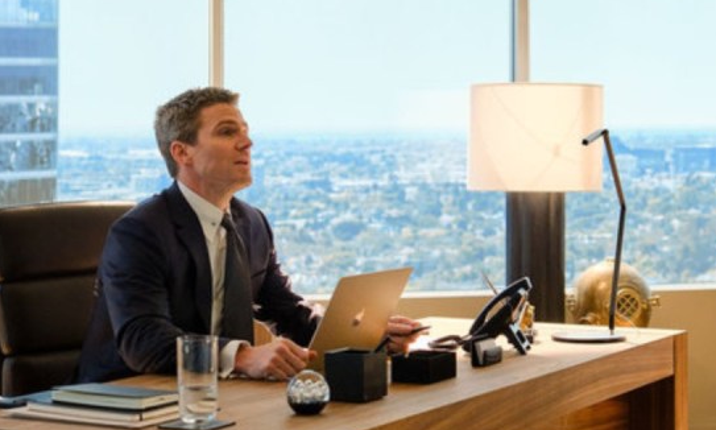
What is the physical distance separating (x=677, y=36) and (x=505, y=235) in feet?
3.97

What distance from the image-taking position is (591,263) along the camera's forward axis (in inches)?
234

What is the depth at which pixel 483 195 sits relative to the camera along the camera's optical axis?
5.92 m

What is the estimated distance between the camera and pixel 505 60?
5.86m

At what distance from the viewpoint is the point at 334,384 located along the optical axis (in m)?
2.68

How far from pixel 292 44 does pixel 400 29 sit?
1.48 feet

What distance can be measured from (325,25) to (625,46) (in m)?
1.28

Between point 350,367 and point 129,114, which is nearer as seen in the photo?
point 350,367

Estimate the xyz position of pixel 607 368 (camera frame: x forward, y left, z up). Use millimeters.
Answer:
(3333, -587, -361)

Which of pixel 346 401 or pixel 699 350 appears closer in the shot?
pixel 346 401

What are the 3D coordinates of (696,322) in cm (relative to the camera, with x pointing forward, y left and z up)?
(590, -142, -45)

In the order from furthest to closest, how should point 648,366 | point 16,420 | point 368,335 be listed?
1. point 648,366
2. point 368,335
3. point 16,420

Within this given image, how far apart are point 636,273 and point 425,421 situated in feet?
8.87

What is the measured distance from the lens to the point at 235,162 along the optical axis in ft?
11.3

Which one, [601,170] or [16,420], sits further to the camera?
[601,170]

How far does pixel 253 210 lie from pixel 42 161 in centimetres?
199

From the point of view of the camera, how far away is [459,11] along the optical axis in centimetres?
582

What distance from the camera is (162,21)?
18.3 feet

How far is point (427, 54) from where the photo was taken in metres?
5.80

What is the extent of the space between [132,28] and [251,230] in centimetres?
210

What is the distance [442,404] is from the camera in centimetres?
265

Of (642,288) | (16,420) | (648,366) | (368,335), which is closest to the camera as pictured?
(16,420)

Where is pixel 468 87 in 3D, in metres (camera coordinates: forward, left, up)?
(5.44, -0.43, 0.49)
